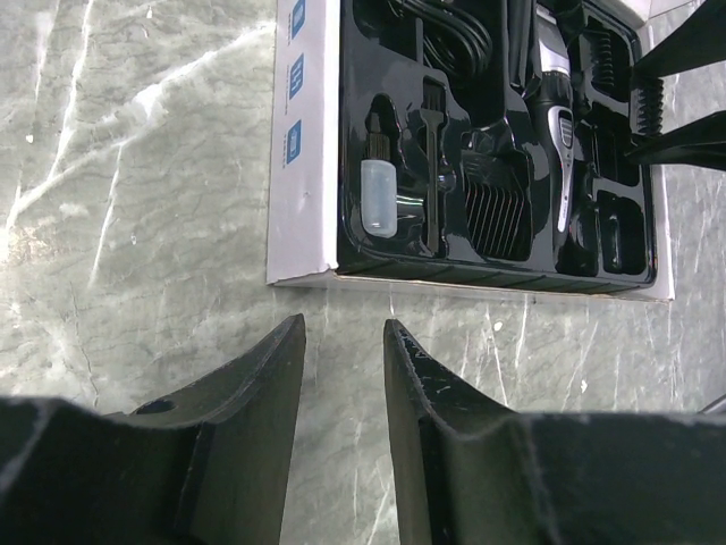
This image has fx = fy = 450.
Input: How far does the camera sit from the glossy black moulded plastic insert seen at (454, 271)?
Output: About 19.9 centimeters.
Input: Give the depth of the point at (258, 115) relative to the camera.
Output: The point at (258, 115) sits about 21.5 centimeters away.
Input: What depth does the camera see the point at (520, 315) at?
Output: Somewhere near 30.6 centimeters.
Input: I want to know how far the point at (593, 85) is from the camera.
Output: 29.7 centimeters, roughly.
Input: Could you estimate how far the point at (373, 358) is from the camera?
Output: About 23.9 centimeters from the camera.
